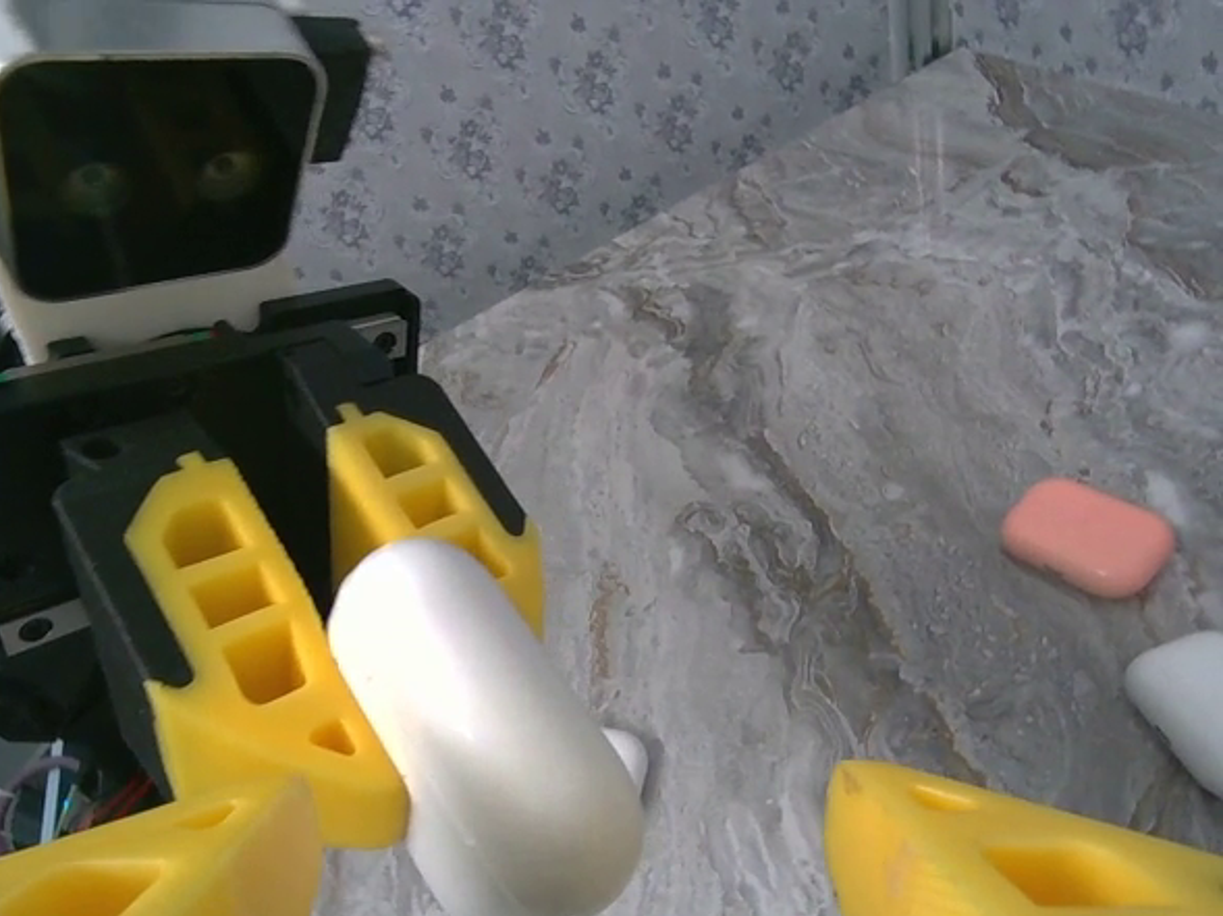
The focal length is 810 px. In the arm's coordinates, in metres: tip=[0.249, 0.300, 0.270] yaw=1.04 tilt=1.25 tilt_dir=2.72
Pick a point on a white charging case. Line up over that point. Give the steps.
White charging case: pixel (524, 836)
Where the gripper would land: (601, 847)
Gap right in the picture ≈ -0.009 m
Gap up in the picture ≈ 0.002 m
Picture right, in the arm's axes = (cos(yaw), sin(yaw)) = (cos(1.04), sin(1.04)) = (0.506, 0.862)
Picture up, in the arm's axes = (-sin(yaw), cos(yaw)) = (-0.862, 0.506)
Move = gap right * picture right + gap up * picture up = -0.009 * (0.506, 0.862) + 0.002 * (-0.862, 0.506) = (-0.006, -0.007) m
Target = tip + move = (0.249, 0.300) + (-0.006, -0.007) = (0.243, 0.293) m
Length of the move = sqrt((-0.006)^2 + (-0.007)^2) = 0.009 m
Lined up already (within 0.02 m)? 0.009 < 0.02, so yes
